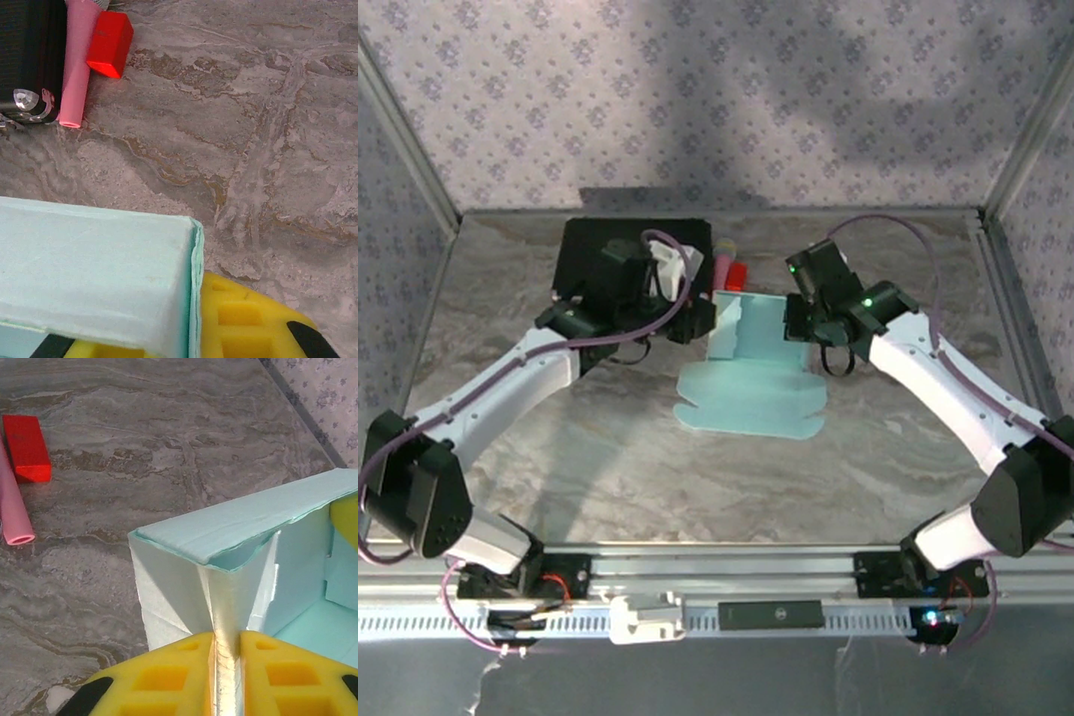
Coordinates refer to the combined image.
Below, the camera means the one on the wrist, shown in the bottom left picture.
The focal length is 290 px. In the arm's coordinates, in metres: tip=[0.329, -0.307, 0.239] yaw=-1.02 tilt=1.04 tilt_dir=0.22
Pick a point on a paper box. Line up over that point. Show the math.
Paper box: pixel (241, 530)
Going straight down, the gripper lands at: (226, 647)
Gap right in the image ≈ -0.004 m
Gap up in the image ≈ 0.033 m
Image right, in the arm's axes = (cos(yaw), sin(yaw)) = (cos(-1.02), sin(-1.02)) = (0.523, -0.852)
Image up, in the arm's axes = (-sin(yaw), cos(yaw)) = (0.852, 0.523)
Move = gap right × image right + gap up × image up = -0.004 × (0.523, -0.852) + 0.033 × (0.852, 0.523) = (0.026, 0.021) m
New position = tip + move = (0.329, -0.307) + (0.026, 0.021) = (0.355, -0.286) m
Distance to move = √(0.026² + 0.021²) = 0.033 m
Lined up before the move (within 0.02 m)? 0.033 ≥ 0.02, so no
